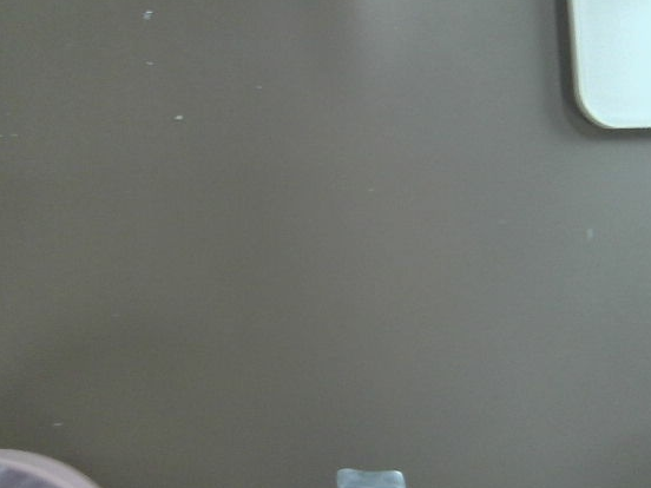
1. Determine the additional camera distance of the surface at (650, 164) over the surface at (17, 249). Use centimetres. Leave out the unit.
6.4
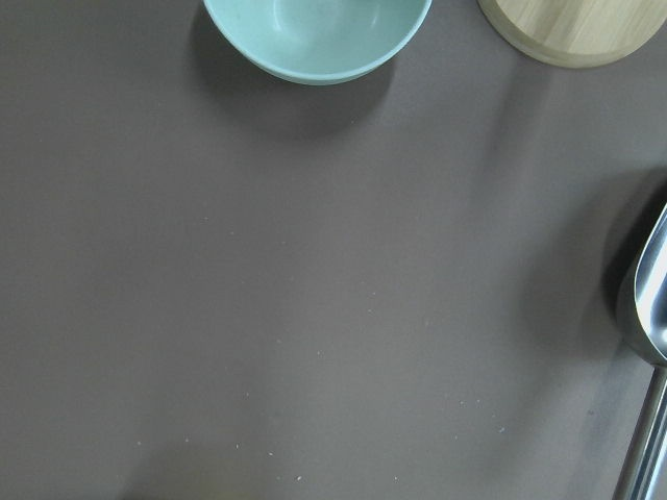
2. Determine the additional camera distance of the surface at (413, 153) over the surface at (253, 54). Use centimetres. Leave out the unit.
5.8
